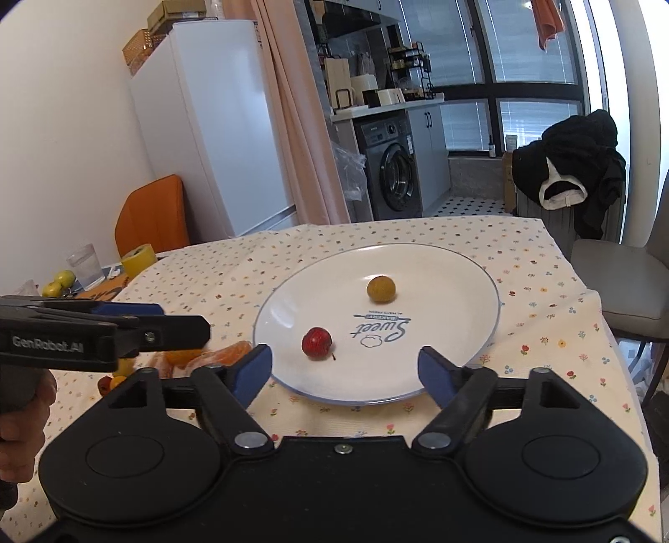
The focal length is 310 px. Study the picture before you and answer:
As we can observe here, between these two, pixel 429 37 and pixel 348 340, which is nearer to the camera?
pixel 348 340

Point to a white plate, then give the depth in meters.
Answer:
(450, 267), 0.291 meters

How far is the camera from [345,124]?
149.2cm

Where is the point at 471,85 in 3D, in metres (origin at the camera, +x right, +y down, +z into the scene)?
(1.073, -1.609, 2.117)

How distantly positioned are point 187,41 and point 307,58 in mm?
527

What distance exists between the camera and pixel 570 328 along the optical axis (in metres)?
0.21

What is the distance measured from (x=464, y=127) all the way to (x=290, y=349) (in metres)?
2.76

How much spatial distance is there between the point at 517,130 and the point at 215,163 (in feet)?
7.77

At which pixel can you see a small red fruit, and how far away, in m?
(317, 342), 0.246 m

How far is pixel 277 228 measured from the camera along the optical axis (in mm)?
1247

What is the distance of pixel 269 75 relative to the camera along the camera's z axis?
1042 mm

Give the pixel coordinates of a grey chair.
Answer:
(618, 275)

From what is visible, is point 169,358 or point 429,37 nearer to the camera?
point 169,358

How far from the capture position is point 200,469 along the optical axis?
44 millimetres

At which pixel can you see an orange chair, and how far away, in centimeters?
(152, 218), 111.3 centimeters

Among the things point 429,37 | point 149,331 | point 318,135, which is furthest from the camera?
point 429,37

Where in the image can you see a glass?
(85, 265)

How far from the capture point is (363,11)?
1556mm

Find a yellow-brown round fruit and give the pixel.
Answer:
(380,288)

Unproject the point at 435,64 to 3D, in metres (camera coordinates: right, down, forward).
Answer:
(0.808, -1.873, 2.215)

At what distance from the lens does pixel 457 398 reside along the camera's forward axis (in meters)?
0.07

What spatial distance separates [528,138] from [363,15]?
1.62 m

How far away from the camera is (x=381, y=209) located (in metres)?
1.78
